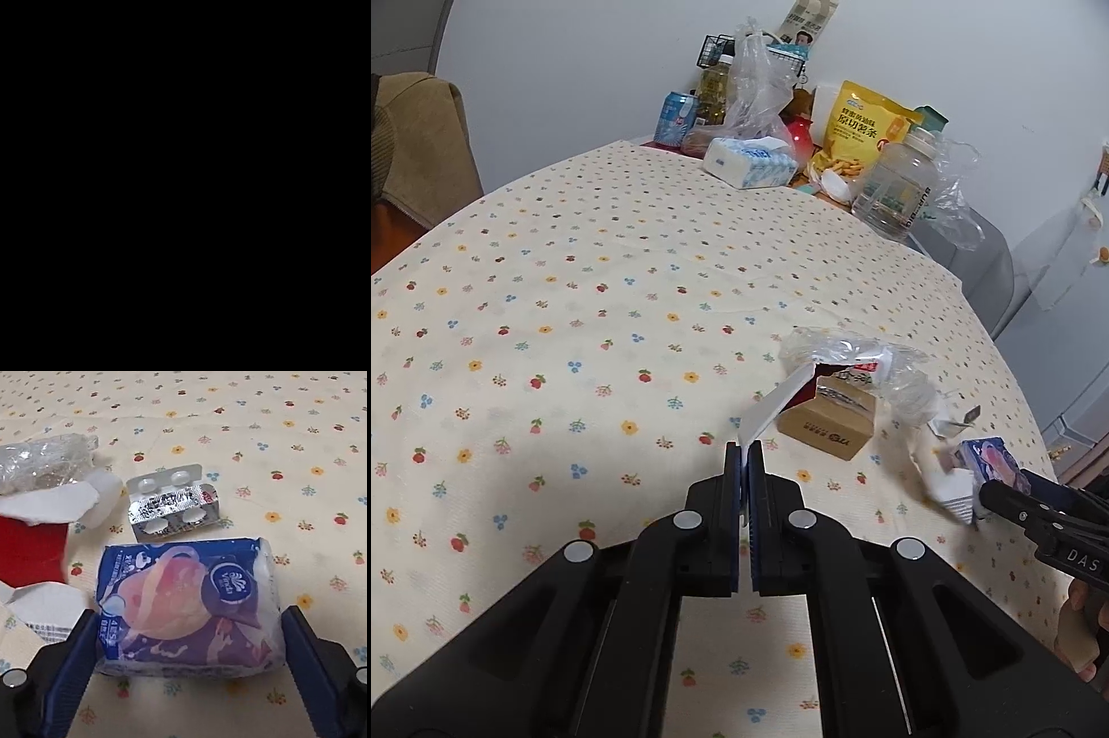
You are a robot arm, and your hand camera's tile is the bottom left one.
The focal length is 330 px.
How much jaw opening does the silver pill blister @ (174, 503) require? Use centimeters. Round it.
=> 4 cm.
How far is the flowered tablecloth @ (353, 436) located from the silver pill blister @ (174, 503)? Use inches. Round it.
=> 6 in.
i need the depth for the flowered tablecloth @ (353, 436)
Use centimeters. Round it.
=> 21 cm.
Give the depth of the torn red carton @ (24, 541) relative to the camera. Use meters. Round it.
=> 0.15 m.
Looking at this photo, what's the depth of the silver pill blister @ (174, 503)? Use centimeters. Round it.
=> 15 cm.
